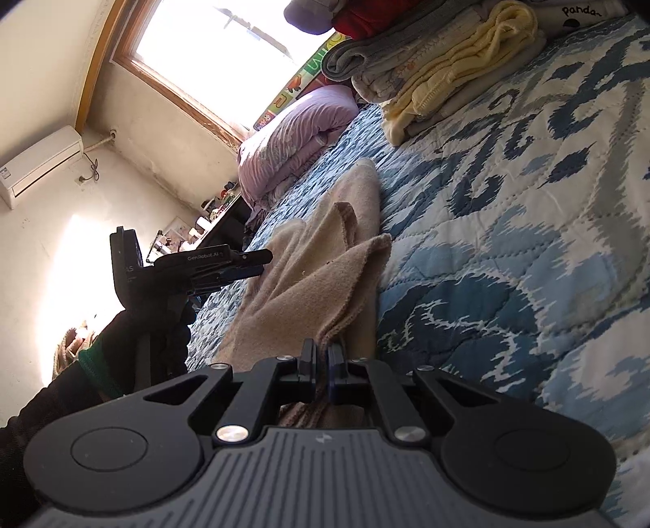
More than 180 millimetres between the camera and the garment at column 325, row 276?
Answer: No.
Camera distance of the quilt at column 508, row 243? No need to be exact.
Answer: ~12 centimetres.
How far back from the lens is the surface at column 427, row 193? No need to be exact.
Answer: ~22 centimetres.
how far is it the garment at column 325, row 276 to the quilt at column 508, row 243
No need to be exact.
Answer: ~9 centimetres.
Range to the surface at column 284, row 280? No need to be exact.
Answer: ~24 centimetres.
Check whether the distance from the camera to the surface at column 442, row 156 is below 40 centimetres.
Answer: Yes.
